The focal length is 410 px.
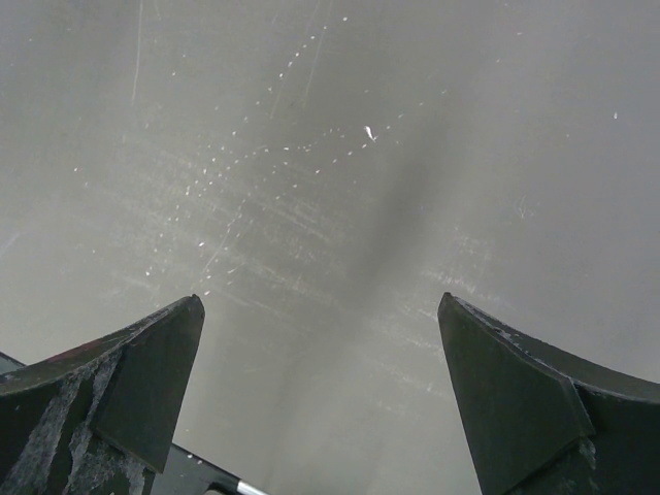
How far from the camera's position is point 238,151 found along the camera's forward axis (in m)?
0.326

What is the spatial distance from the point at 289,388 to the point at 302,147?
196 mm

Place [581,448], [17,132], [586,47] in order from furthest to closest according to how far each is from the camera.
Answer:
1. [17,132]
2. [586,47]
3. [581,448]

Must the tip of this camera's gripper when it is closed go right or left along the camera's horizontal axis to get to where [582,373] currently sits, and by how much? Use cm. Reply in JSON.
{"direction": "right", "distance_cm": 5.5}

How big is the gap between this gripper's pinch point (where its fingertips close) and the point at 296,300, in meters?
0.182

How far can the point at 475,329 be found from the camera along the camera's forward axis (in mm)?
116

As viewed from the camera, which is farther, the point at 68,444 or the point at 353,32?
the point at 353,32

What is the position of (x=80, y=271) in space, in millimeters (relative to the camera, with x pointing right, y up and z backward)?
(-223, -19, -358)

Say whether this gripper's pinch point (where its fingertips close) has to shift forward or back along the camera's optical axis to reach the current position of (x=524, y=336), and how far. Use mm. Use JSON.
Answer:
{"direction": "back", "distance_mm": 44}

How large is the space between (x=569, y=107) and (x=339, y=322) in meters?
0.231

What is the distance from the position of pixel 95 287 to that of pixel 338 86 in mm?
272

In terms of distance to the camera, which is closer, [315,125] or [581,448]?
[581,448]

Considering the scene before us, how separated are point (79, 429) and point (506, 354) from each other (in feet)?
0.304

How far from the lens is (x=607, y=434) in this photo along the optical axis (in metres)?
0.062

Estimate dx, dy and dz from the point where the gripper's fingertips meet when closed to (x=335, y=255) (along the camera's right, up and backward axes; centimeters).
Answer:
(0.8, 1.7, -17.1)

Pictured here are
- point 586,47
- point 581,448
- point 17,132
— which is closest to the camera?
point 581,448

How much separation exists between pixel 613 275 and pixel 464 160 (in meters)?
0.135

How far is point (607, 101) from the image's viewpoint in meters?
0.280

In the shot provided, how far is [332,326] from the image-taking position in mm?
325

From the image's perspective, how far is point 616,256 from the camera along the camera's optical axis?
28.7 centimetres

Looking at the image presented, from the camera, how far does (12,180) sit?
36.2 centimetres

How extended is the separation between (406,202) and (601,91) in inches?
6.10

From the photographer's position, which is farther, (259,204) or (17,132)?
(17,132)

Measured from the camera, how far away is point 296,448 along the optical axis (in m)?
0.338

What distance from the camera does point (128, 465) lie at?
0.311 feet

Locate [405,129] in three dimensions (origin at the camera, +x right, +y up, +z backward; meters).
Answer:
(0.057, 0.092, -0.304)

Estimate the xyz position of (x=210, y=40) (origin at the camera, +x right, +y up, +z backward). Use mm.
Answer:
(-96, 169, -323)
